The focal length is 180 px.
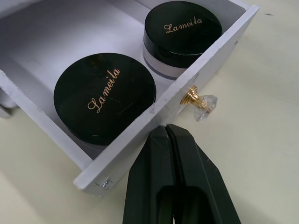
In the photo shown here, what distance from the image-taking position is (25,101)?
79mm

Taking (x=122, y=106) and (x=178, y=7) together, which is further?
(x=178, y=7)

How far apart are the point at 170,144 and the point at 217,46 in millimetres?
55

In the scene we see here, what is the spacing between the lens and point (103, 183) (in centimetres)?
8.3

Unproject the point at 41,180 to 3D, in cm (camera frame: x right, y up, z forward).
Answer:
(-6.5, -4.2, 11.1)

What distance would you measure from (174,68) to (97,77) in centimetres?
5.2

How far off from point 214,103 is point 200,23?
0.054m

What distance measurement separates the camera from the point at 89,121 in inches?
3.45

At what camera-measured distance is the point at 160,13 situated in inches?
4.80

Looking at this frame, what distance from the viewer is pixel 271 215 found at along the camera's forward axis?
0.102 m

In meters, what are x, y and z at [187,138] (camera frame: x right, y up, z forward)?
(0.016, -0.012, 0.076)

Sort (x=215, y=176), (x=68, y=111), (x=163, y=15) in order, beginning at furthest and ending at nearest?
(x=163, y=15), (x=68, y=111), (x=215, y=176)

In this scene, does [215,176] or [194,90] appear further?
[194,90]

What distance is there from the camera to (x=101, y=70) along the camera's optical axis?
102 millimetres

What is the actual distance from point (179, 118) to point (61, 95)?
0.255ft

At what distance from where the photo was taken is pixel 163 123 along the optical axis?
0.101 m

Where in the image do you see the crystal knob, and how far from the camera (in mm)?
(200, 100), 97 mm

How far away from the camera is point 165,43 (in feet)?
0.375
